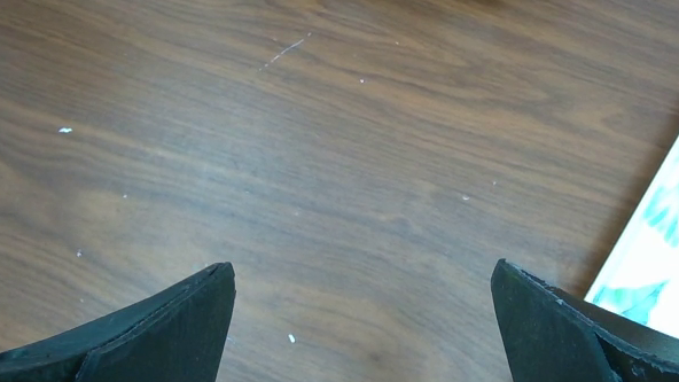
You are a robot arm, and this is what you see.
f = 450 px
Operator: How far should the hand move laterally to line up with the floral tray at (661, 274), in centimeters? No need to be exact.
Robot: 18 right
